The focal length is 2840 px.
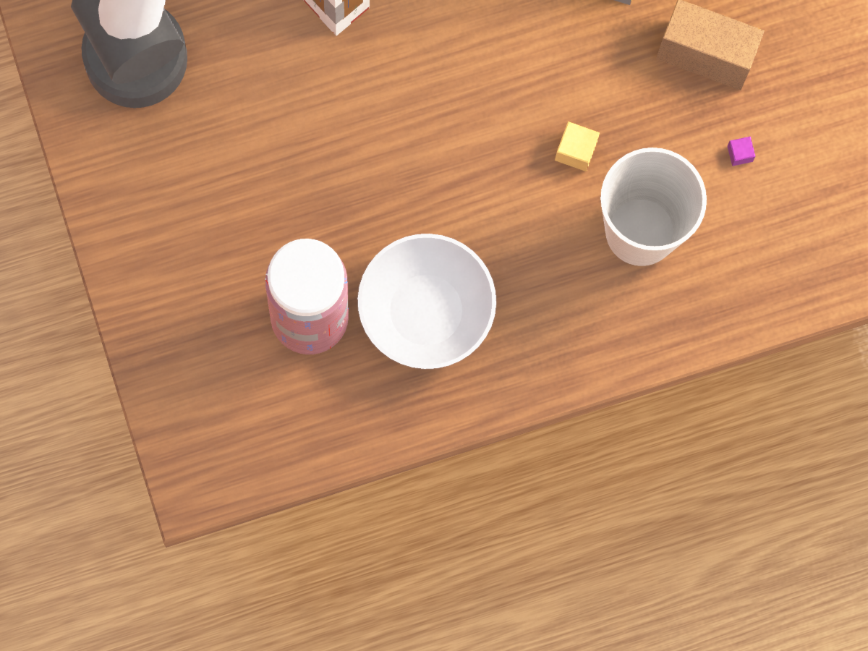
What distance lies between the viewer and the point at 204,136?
7.496 ft

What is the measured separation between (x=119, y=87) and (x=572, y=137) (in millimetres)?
362

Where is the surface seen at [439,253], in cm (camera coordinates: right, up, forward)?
(0.4, 5.7, 225.0)

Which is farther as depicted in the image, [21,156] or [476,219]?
[21,156]

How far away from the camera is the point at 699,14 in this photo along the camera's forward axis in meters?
2.26

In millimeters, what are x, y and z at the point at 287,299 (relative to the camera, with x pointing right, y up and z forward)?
(-109, 19, 2105)

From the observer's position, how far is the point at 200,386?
224.1 cm

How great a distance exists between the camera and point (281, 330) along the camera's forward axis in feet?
7.20

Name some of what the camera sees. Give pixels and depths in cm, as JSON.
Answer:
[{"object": "box", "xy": [709, 44], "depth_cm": 225.2}, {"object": "jar", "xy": [307, 296], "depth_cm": 210.6}]

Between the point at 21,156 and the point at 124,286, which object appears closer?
the point at 124,286

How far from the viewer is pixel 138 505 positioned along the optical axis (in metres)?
2.84

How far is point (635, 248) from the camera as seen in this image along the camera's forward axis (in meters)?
2.18

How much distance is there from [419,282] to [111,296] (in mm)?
245

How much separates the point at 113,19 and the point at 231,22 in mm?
174

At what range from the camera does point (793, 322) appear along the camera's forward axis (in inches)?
89.12

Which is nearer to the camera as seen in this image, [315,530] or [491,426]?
[491,426]

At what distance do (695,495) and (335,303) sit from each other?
32.52 inches

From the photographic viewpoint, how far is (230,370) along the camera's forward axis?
2.25 meters
